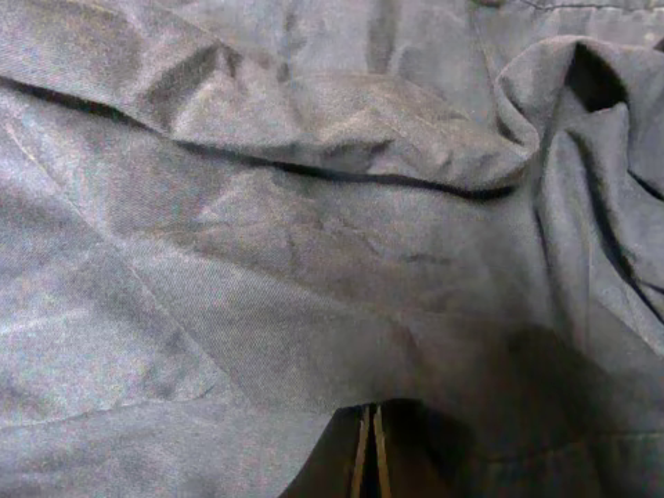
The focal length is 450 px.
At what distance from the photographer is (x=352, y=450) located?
0.218 ft

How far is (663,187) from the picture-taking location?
14.4 cm

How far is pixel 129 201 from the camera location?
4.93 inches

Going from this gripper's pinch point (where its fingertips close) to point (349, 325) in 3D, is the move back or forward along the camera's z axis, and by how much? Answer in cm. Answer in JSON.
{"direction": "forward", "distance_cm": 2.7}

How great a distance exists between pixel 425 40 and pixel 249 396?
129 mm

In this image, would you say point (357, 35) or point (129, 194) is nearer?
point (129, 194)

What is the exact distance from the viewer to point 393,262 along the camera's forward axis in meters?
0.137

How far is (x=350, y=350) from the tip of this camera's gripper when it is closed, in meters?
0.026

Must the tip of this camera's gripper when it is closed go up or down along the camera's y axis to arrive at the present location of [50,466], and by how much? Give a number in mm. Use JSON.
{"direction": "down", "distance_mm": 19}

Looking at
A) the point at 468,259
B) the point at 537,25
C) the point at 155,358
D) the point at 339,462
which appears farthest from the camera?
the point at 537,25

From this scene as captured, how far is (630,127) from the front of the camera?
0.139m

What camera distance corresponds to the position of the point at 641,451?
123mm

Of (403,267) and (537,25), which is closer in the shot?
(403,267)

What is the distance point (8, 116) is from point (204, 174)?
0.165ft

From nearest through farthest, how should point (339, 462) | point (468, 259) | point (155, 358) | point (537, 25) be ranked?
point (339, 462)
point (155, 358)
point (468, 259)
point (537, 25)

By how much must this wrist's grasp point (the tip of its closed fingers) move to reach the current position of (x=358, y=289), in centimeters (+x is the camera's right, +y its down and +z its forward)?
(-0.1, -2.2, 3.4)

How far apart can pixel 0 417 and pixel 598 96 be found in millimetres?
194

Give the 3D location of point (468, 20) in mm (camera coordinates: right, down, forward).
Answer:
(49, -83, 157)

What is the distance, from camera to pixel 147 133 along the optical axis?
0.435 feet

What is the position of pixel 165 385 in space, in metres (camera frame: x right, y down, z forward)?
(-0.043, 0.035, 0.121)

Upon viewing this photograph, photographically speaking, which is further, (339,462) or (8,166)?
(8,166)

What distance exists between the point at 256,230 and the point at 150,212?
0.028m

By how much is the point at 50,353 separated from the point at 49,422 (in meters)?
0.017

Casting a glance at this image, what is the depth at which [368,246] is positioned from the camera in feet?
0.448

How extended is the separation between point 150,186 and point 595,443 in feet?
0.492

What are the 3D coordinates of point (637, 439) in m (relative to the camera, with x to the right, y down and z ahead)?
(0.091, 0.057, 0.124)

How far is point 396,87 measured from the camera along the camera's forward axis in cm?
14.7
